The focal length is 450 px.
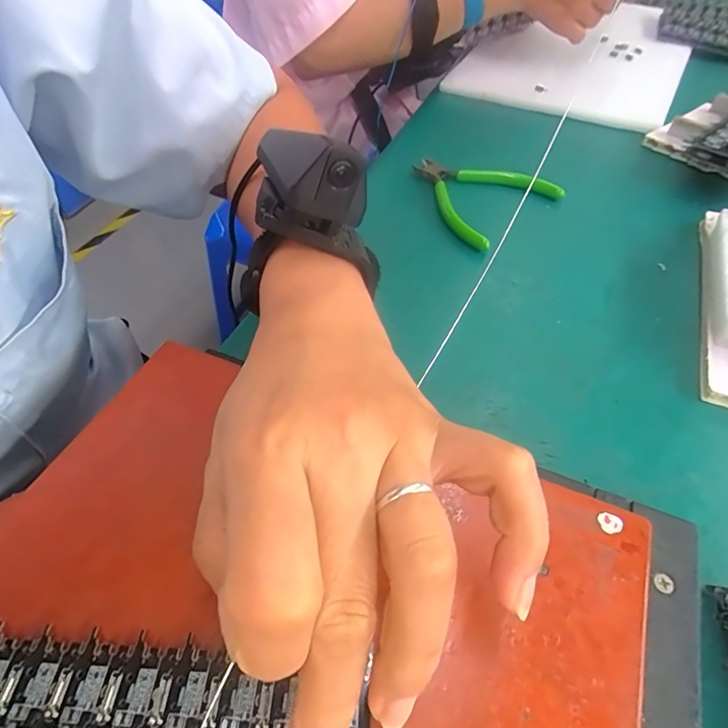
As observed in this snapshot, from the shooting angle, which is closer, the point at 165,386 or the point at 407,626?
the point at 407,626

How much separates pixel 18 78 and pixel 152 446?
158 millimetres

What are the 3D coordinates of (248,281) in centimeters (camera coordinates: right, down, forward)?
(-5.5, -4.0, 21.6)

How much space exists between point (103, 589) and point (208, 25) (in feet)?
0.910

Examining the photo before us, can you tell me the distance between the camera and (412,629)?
107 mm

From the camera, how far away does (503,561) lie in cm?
12.1

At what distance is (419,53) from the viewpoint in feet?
1.582

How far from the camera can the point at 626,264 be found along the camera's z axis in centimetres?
31.0

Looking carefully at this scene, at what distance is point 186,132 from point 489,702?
0.285 m

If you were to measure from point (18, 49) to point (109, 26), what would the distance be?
0.043 m

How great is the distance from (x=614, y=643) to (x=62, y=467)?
22.0 cm

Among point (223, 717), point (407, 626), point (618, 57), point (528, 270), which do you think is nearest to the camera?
point (407, 626)

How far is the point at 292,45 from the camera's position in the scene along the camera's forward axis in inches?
16.73

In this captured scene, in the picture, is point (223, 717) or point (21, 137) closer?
point (223, 717)

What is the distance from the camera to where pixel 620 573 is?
6.33 inches

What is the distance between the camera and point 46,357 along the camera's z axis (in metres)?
0.222

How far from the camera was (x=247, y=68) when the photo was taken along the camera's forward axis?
264 millimetres

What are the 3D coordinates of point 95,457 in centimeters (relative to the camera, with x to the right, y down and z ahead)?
(-11.5, 4.0, 19.4)

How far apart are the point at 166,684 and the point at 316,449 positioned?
0.093 meters

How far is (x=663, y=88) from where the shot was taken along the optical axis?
0.505m

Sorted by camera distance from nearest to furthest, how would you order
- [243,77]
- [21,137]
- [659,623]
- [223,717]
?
[223,717] < [659,623] < [21,137] < [243,77]

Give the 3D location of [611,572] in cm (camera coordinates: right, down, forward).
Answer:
(8.8, 7.4, 16.2)
